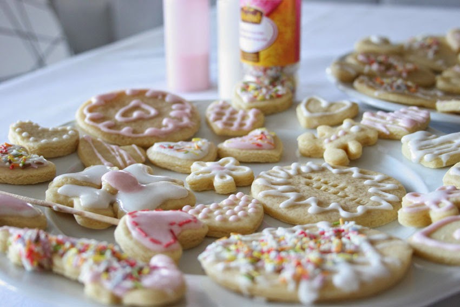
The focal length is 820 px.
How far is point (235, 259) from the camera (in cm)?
33.8
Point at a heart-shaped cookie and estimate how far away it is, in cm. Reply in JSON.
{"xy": [159, 233], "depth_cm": 35.5}
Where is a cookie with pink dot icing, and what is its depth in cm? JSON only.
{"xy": [138, 117], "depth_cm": 48.5}
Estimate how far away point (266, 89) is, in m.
0.523
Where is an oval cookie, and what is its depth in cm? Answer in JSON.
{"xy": [328, 194], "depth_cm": 41.0}
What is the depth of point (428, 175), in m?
0.429
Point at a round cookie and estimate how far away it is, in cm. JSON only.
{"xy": [308, 262], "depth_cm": 33.1}
